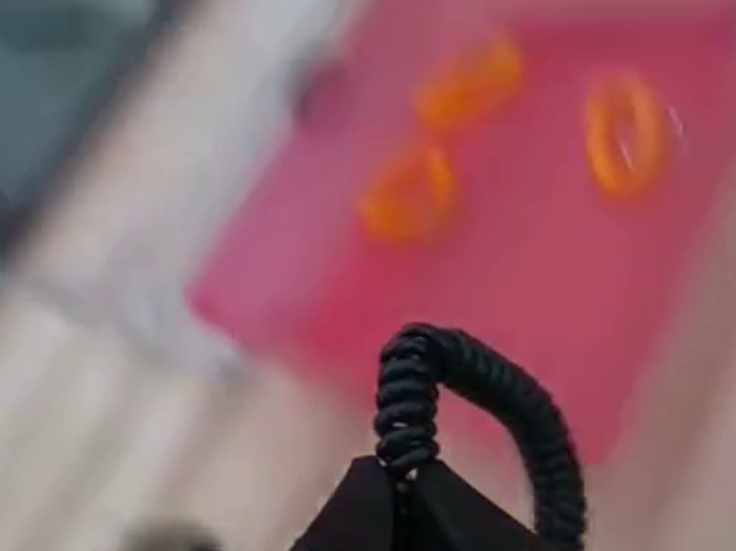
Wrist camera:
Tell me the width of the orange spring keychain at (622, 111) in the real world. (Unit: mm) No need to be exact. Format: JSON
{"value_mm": 35}

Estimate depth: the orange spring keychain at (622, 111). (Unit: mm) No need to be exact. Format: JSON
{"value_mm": 307}

